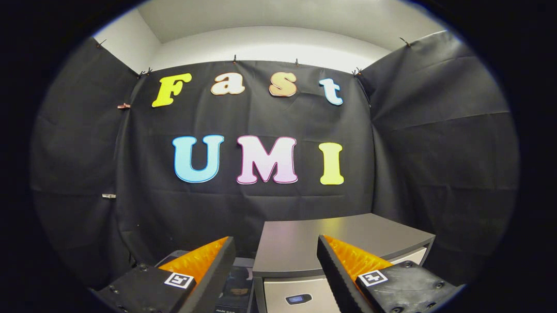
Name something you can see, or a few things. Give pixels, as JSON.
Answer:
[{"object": "grey box-shaped machine", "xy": [335, 234]}, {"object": "darker appliance", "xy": [234, 288]}]

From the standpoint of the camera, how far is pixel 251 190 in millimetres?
849

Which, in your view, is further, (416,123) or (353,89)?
(353,89)

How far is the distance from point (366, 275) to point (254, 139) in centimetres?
90.5

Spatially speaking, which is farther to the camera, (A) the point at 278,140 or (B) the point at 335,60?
(B) the point at 335,60

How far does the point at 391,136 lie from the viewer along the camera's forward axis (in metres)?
0.91

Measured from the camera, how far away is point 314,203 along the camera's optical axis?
88.2cm

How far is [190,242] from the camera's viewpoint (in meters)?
0.71

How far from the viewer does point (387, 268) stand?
0.06 metres

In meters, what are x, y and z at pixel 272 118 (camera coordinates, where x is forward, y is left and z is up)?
(0.977, 0.034, 0.258)

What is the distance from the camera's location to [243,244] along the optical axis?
2.492 ft

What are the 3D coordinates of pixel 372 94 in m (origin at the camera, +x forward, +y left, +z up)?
(1.078, -0.711, 0.561)

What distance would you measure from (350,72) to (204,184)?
4.707 feet

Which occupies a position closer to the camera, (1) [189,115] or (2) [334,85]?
(1) [189,115]

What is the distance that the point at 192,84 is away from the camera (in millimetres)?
961

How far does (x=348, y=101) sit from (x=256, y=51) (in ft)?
2.76

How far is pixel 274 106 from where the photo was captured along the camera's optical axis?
1.00 metres

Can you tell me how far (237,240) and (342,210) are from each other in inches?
24.33
